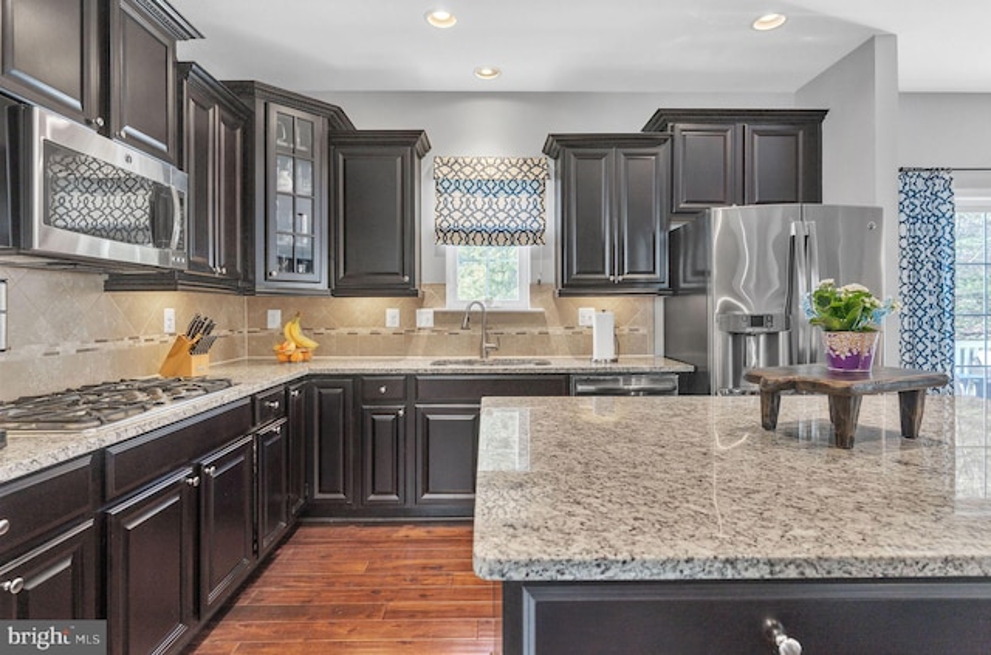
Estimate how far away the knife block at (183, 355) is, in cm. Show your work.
Opposite edges: (160, 365), (208, 365)
Real size ≈ 22.2 cm
Size in pixels = 208 - 160 = 48 px
Focal length ≈ 580 px
Distance from the camera = focal length × real size / size in pixels = 580 × 22.2 / 48 = 268.2 cm
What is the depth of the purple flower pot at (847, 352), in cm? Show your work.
Opposite edges: (823, 352), (876, 352)
Real size ≈ 12.2 cm
Size in pixels = 876 - 823 = 53 px
Distance from the camera = focal length × real size / size in pixels = 580 × 12.2 / 53 = 133.5 cm
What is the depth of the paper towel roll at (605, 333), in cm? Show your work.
Opposite edges: (604, 310), (604, 362)
Real size ≈ 32.7 cm
Size in pixels = 362 - 310 = 52 px
Distance from the camera = focal length × real size / size in pixels = 580 × 32.7 / 52 = 364.7 cm
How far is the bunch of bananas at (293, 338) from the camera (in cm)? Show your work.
Opposite edges: (296, 314), (296, 362)
Real size ≈ 30.2 cm
Size in pixels = 362 - 314 = 48 px
Distance from the camera = focal length × real size / size in pixels = 580 × 30.2 / 48 = 364.9 cm
